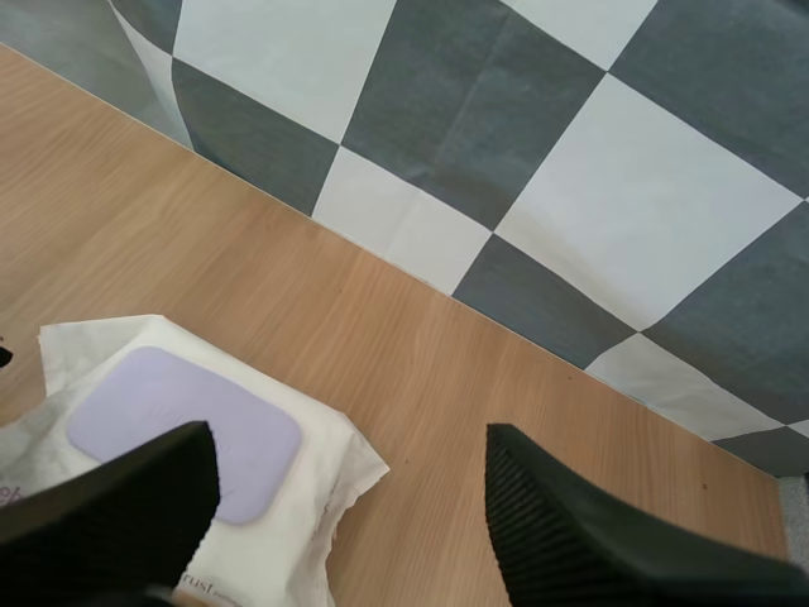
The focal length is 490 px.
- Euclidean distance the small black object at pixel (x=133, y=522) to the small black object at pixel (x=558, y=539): 0.070 m
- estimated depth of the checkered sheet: 0.365 m
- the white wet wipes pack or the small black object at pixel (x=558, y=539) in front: the small black object
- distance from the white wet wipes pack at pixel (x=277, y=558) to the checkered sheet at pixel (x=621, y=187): 0.336 m
